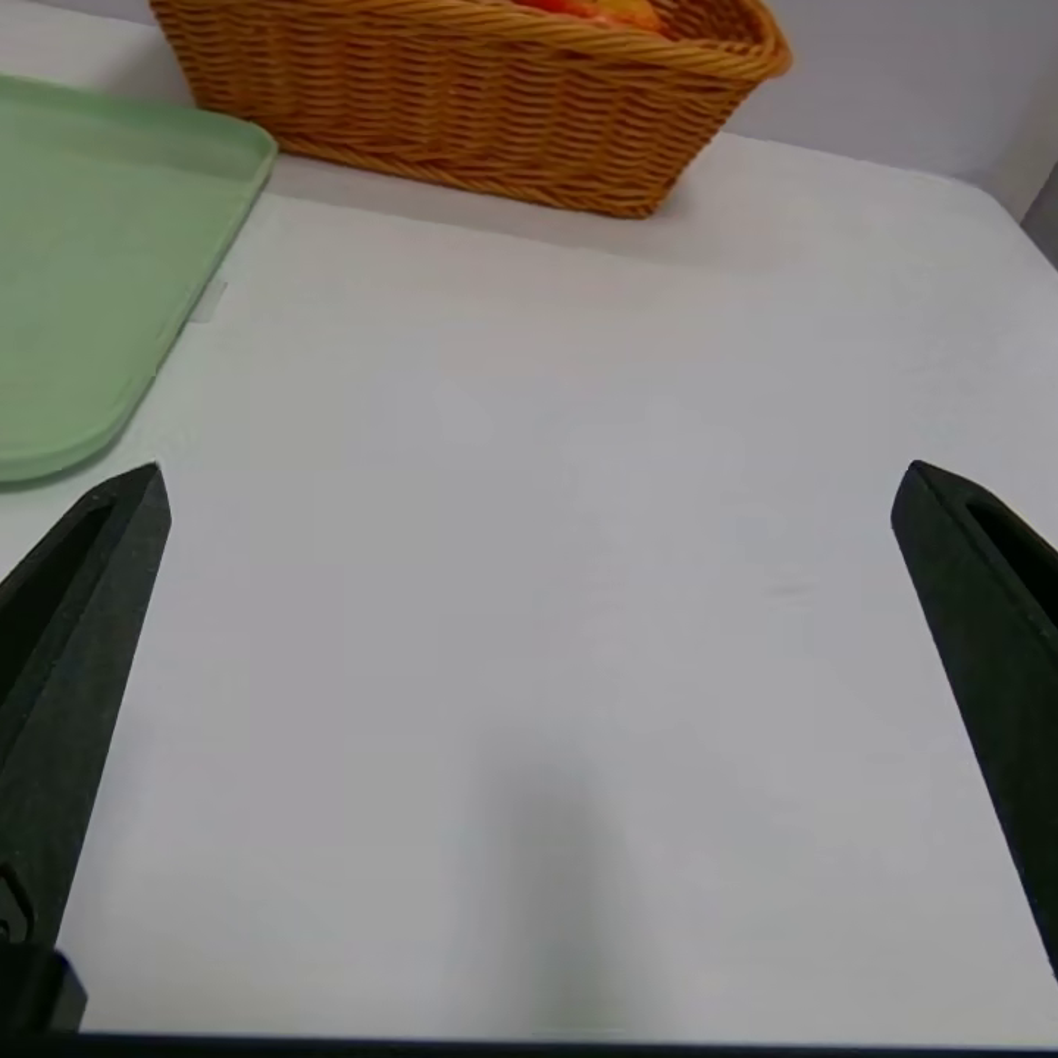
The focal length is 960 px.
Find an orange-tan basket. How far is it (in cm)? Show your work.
Pixel: (492, 97)
Opposite edges: (210, 108), (733, 108)
Apparent span = 733 - 210 = 523 px
Real span: about 23.3 cm
Depth = focal length * real span / apparent span = 960 * 23.3 / 523 = 42.8 cm
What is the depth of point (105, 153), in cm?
41.8
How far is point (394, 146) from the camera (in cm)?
44.1
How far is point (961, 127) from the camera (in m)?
0.57
